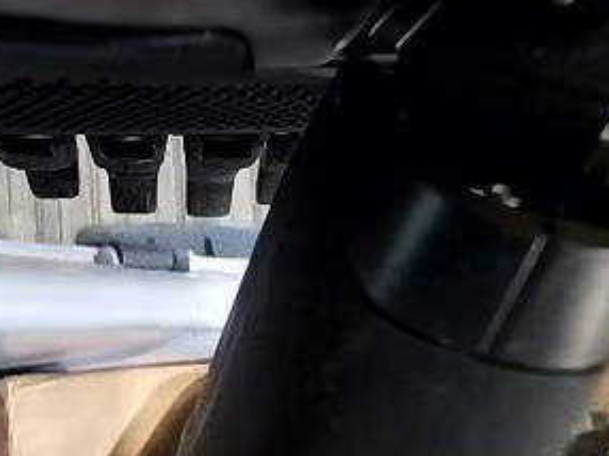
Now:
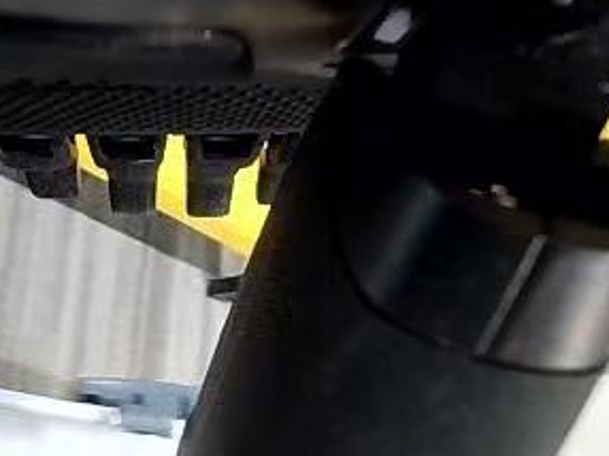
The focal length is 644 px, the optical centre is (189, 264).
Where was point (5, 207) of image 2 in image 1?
hidden
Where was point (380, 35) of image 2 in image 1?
on the gripper
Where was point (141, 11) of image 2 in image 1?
on the gripper
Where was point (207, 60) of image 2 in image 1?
on the gripper
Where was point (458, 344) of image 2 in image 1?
on the gripper
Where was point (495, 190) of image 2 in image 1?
on the gripper
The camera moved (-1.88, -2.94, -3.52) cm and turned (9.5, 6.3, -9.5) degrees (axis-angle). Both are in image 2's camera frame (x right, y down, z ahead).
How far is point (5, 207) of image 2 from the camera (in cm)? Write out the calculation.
Match in image 1: hidden, so can't triangulate
Depth ≈ 70.0 cm
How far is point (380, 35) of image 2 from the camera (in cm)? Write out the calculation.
Match in image 1: it moves with the camera, so can't triangulate
Depth ≈ 5.8 cm
